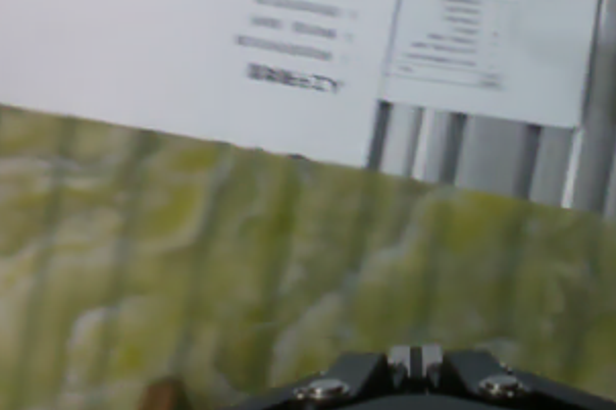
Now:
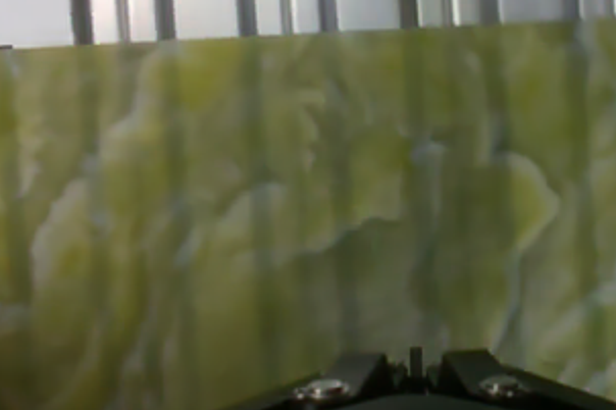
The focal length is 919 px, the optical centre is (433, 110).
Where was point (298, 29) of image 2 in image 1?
[568, 205]
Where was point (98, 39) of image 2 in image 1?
[385, 169]
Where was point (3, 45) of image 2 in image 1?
[296, 155]
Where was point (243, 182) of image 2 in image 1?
[482, 332]
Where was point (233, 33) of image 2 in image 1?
[508, 193]
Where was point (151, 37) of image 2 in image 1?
[433, 179]
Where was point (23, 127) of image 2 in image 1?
[297, 233]
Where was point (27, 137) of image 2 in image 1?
[299, 243]
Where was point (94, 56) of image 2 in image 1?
[379, 182]
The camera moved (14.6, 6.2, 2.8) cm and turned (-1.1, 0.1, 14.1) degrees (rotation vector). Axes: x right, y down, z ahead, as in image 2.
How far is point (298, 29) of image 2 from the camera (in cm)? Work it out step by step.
In image 1: (568, 205)
Lens distortion: small
With the camera's turn undone = (568, 205) rotated by (1.1, -0.1, -14.1) degrees = (583, 152)
Disparity in x = 583 - 298 = 285 px
Pixels from centre = 583 - 433 = 150 px
Depth = (focal length * move right - pixels from centre * move ahead) / disparity = (919 * 14.6 - 150 * 2.8) / 285 = (13417.4 - 420) / 285 = 12997.4 / 285 = 45.6 cm
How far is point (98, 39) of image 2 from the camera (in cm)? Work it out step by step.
In image 1: (385, 169)
Lens distortion: small
With the camera's turn undone = (385, 169) rotated by (1.1, -0.1, -14.1) degrees = (397, 162)
Disparity in x = 397 - 98 = 299 px
Pixels from centre = 397 - 433 = -36 px
Depth = (focal length * move right - pixels from centre * move ahead) / disparity = (919 * 14.6 - (-36) * 2.8) / 299 = (13417.4 - (-100.8)) / 299 = 13518.2 / 299 = 45.2 cm
